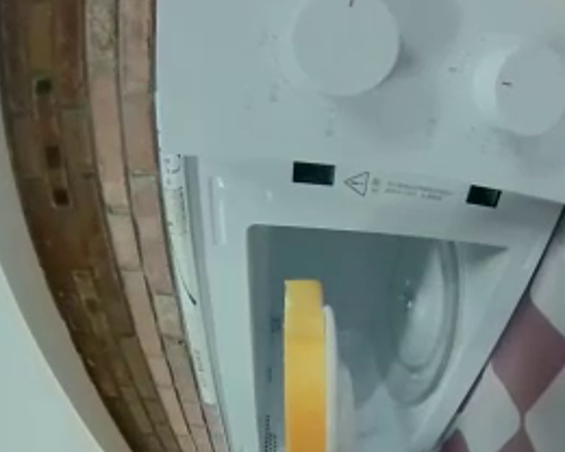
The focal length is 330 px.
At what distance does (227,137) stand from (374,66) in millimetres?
64

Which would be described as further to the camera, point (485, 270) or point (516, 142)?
point (485, 270)

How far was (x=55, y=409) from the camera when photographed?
2.096ft

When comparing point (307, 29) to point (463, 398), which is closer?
point (307, 29)

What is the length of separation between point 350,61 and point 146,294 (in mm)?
648

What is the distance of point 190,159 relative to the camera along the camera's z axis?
6.67 inches

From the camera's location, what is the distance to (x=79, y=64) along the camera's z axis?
19.36 inches

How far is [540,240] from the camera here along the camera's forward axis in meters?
0.18

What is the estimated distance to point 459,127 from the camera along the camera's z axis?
0.13m

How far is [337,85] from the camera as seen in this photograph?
0.406ft

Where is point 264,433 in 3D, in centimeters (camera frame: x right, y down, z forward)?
(-2.8, 22.7, 32.1)

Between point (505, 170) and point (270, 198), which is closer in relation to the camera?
point (505, 170)

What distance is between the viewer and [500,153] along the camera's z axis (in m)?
0.13

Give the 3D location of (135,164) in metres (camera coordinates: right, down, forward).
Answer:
(-0.242, -0.107, 0.554)

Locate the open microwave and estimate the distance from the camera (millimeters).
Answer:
[385,57], 118 millimeters

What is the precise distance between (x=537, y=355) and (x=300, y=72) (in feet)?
0.77

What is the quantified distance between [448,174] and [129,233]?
0.59m

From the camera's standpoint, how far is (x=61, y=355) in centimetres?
62.5
